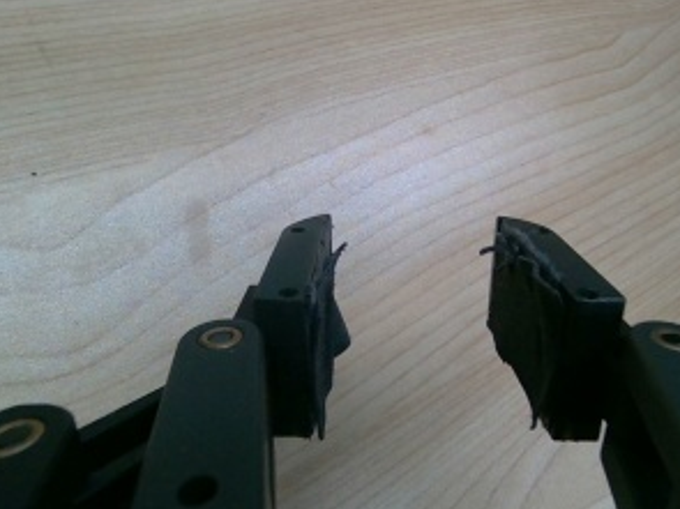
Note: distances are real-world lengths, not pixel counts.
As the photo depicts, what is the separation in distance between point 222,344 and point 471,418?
0.092 meters

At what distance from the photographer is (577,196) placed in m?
0.172

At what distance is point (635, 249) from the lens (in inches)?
6.84

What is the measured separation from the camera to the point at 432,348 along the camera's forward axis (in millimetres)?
142

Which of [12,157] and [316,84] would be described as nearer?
[12,157]

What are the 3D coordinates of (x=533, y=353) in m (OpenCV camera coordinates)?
(0.034, 0.017, 0.085)

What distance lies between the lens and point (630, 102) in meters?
0.193

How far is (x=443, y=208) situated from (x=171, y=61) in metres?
0.089

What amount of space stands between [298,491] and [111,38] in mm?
128

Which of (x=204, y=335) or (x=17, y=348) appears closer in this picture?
(x=204, y=335)

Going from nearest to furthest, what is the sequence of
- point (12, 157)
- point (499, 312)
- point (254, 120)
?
point (499, 312)
point (12, 157)
point (254, 120)

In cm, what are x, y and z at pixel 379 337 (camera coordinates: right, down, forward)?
(1.1, 2.3, 13.8)

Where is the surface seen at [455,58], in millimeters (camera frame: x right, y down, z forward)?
(40, -68, 171)

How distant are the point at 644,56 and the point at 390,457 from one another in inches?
7.56

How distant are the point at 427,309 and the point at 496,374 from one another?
0.093 ft

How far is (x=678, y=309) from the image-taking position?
173 millimetres

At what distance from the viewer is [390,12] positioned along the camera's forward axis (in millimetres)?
168

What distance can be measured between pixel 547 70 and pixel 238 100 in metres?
0.116

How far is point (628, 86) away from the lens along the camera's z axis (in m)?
0.195

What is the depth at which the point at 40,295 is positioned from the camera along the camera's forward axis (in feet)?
0.386

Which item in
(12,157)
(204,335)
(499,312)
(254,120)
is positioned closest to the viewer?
(204,335)

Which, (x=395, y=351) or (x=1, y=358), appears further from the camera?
(x=395, y=351)

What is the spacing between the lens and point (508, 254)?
3.78 inches
